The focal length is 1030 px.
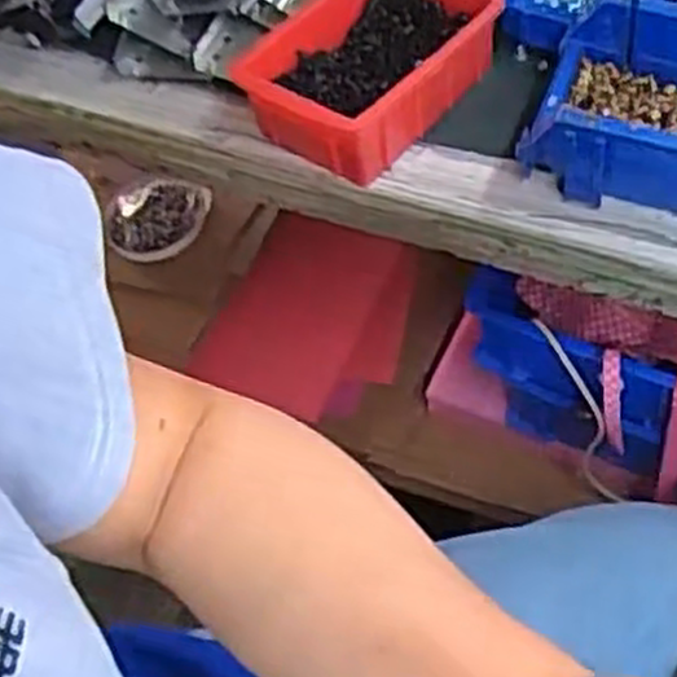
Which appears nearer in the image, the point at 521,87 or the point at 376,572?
the point at 376,572

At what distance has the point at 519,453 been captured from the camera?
0.901 m

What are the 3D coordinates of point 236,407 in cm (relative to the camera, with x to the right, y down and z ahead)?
(-3.7, 2.5, 39.9)

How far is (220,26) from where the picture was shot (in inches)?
26.44

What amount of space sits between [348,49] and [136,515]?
0.372 metres

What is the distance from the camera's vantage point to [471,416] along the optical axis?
2.954 feet

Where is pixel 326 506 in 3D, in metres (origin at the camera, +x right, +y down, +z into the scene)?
(-0.003, 0.057, 0.355)

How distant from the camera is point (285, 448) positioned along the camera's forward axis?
14.97 inches

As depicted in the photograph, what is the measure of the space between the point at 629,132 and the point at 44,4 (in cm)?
38.9

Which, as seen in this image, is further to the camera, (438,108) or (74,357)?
(438,108)

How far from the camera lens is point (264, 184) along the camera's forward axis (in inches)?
24.99

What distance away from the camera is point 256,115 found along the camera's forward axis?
0.625 meters

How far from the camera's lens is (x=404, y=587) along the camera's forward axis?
0.323m

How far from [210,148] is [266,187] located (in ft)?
0.131

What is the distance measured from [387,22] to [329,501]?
1.273 feet

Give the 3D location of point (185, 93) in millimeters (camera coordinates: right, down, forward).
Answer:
(-94, -155, 665)

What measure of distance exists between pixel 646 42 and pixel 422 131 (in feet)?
0.469

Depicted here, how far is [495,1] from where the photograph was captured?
1.973 feet

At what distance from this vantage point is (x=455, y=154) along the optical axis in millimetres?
608

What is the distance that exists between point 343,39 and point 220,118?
0.092m

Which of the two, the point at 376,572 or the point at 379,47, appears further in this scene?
the point at 379,47
